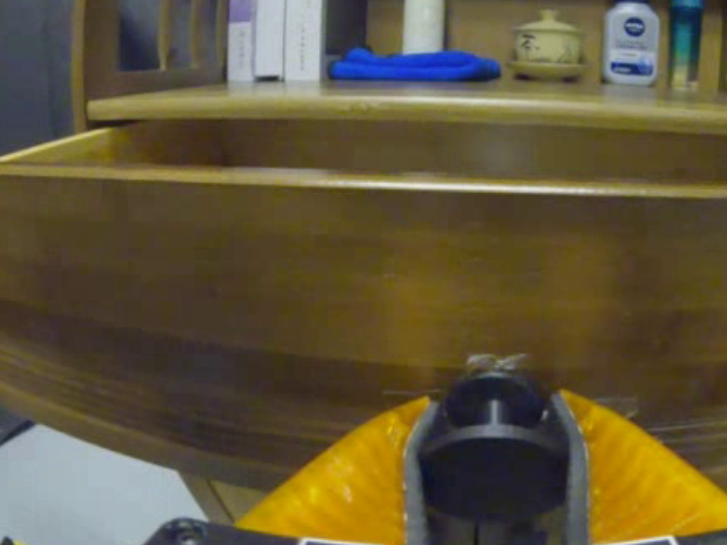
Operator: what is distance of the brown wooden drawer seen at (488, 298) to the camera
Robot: around 135 millimeters
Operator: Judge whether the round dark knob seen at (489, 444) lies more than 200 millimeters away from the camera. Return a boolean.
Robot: false
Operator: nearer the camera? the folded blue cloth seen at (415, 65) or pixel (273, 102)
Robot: pixel (273, 102)
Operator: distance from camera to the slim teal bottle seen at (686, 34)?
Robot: around 454 millimeters
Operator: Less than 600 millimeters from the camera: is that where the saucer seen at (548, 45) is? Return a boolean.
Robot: true
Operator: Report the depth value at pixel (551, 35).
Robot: around 450 millimeters
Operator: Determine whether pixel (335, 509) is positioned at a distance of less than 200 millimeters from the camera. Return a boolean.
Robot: true
